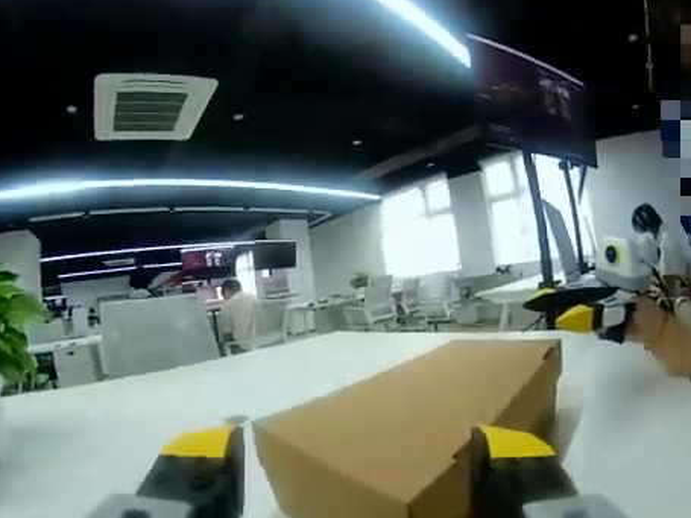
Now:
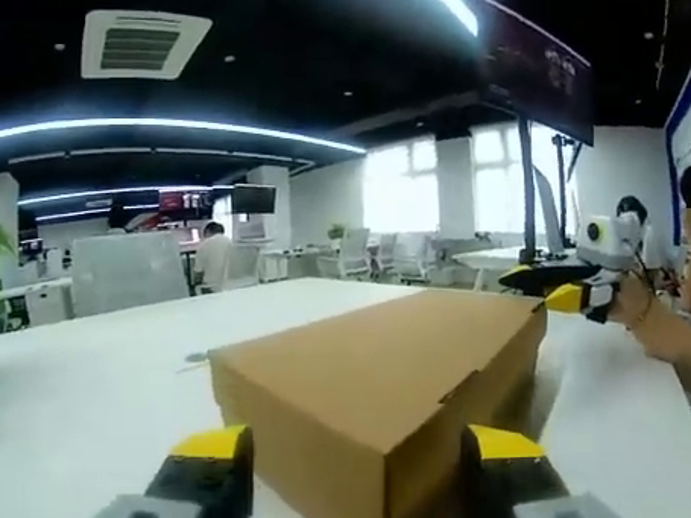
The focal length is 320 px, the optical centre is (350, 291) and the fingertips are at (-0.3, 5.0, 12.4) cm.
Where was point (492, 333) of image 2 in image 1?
[511, 378]
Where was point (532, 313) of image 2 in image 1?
[545, 359]
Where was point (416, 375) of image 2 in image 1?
[442, 424]
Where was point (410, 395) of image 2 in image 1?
[436, 444]
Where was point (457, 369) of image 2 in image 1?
[480, 416]
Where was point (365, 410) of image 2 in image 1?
[393, 462]
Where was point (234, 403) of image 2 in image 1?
[281, 466]
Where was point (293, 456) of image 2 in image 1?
[333, 510]
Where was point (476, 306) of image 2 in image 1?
[496, 353]
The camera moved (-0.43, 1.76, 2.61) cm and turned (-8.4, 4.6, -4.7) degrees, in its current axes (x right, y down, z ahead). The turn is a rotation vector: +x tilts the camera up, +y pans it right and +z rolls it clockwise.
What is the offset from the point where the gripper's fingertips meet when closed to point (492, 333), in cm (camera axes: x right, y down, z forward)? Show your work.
Match in image 1: (511, 378)
Lens distortion: too large to triangulate
Depth by eye: about 21.5 cm
Right of the camera: about 10.3 cm
Down from the camera: about 3.0 cm
From the fingertips = (right, down, depth) - fingertips = (10.3, 3.0, 21.5) - (-0.3, 5.0, 12.4) = (10.6, -2.0, 9.1) cm
Is that point where the fingertips would close? no
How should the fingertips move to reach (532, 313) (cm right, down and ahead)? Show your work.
Match in image 1: (545, 359)
Lens distortion: too large to triangulate
Depth by eye: about 25.7 cm
Right of the camera: about 16.5 cm
Down from the camera: about 2.0 cm
From the fingertips = (right, down, depth) - fingertips = (16.5, 2.0, 25.7) - (-0.3, 5.0, 12.4) = (16.8, -3.0, 13.3) cm
Is that point where the fingertips would close? no
